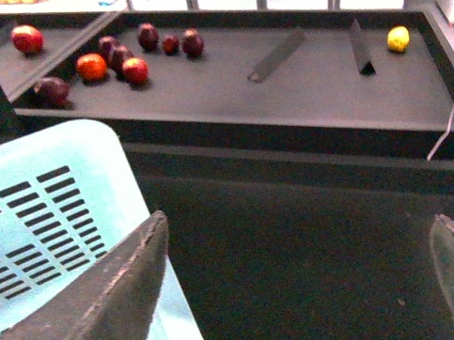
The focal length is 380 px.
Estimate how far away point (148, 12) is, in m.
1.43
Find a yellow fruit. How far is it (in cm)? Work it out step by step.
Location: (399, 38)
Endpoints: (398, 26), (398, 53)
Span in pixels = 53 - 26 = 27 px
Real span ≈ 8.7 cm
Distance from the camera = focal length · real span / span in pixels = 380 · 8.7 / 27 = 122.4 cm
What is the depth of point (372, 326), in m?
0.53
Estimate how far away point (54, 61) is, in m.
1.13
